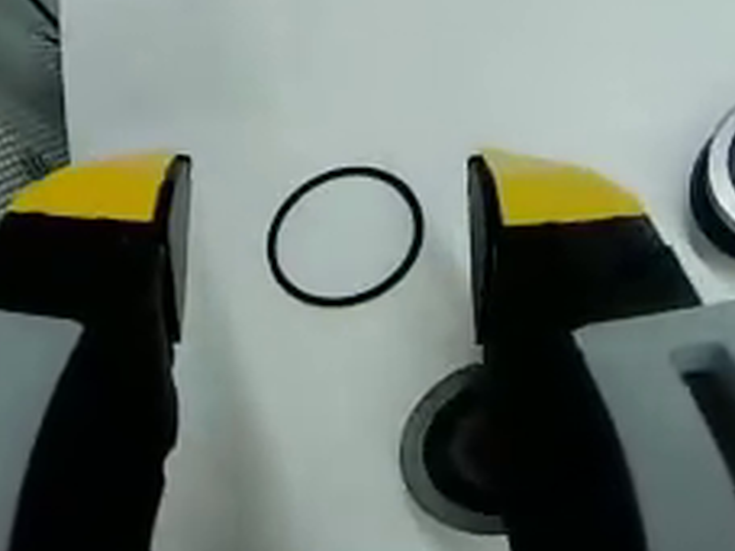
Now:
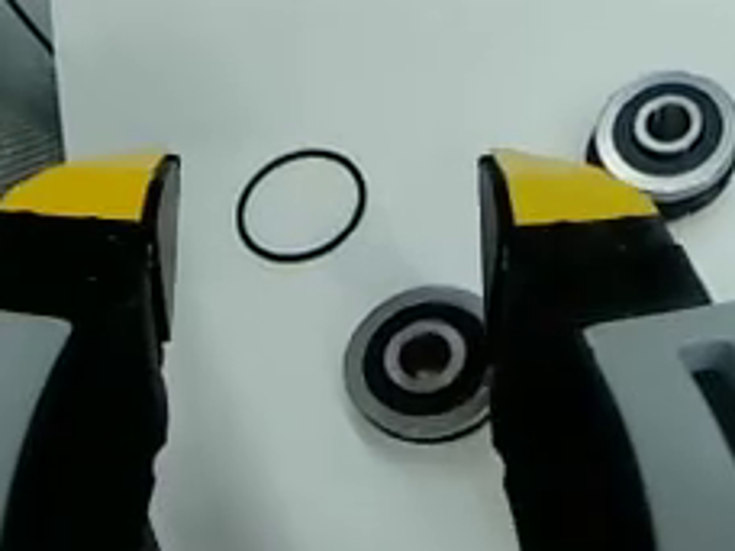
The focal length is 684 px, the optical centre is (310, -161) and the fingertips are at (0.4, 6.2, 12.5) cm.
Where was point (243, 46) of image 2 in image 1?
[272, 32]
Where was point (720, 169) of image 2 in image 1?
out of view
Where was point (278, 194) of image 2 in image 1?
[318, 221]
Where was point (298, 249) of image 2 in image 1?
[342, 292]
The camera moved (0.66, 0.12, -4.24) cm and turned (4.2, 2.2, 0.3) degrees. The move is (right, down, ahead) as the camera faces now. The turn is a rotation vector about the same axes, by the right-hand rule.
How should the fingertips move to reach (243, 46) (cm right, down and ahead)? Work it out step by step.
Same point in image 1: (272, 32)
Lens distortion: small
Without the rotation = (272, 32) rotated by (-4.2, -2.2, -0.3) degrees = (246, 88)
Shift in y = 88 − 46 = 42 px
Pixels from centre = 88 − (-161) = 249 px
Depth = (focal length × move down − pixels from centre × move ahead) / shift = (684 × 0.12 − 249 × (-4.24)) / 42 = (82.08 − (-1055.76)) / 42 = 1137.84 / 42 = 27.1 cm
Right of the camera ≈ -2.8 cm
Down from the camera ≈ 8.5 cm
Offset = (right, down, depth) − fingertips = (-2.8, 8.5, 27.1) − (0.4, 6.2, 12.5) = (-3.2, 2.3, 14.6) cm
Between the fingers? no
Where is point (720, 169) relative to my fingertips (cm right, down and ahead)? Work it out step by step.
Same point in image 1: out of view, so can't triangulate
Estimated depth ≈ 13.7 cm
Right of the camera ≈ 10.5 cm
Down from the camera ≈ 8.4 cm
Offset = (right, down, depth) − fingertips = (10.5, 8.4, 13.7) − (0.4, 6.2, 12.5) = (10.1, 2.2, 1.2) cm
Between the fingers? no
